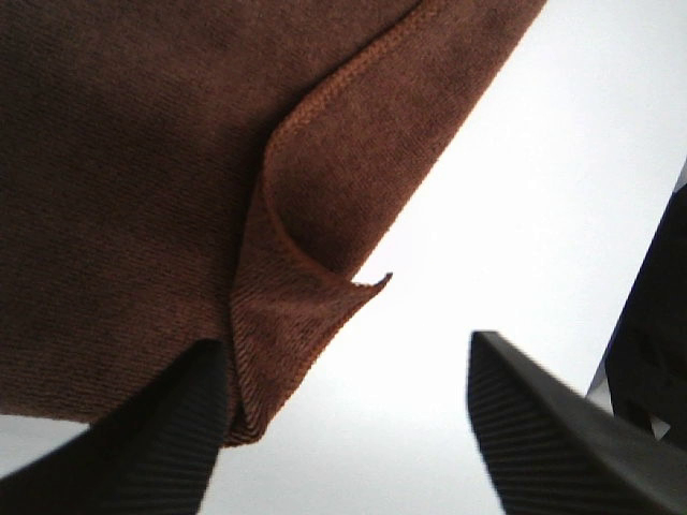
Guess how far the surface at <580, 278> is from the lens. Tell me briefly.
22.6 centimeters or so.

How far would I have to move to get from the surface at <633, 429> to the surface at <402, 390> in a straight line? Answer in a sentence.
I'd say 12.6 centimeters.

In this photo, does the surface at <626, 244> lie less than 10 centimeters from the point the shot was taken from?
No.

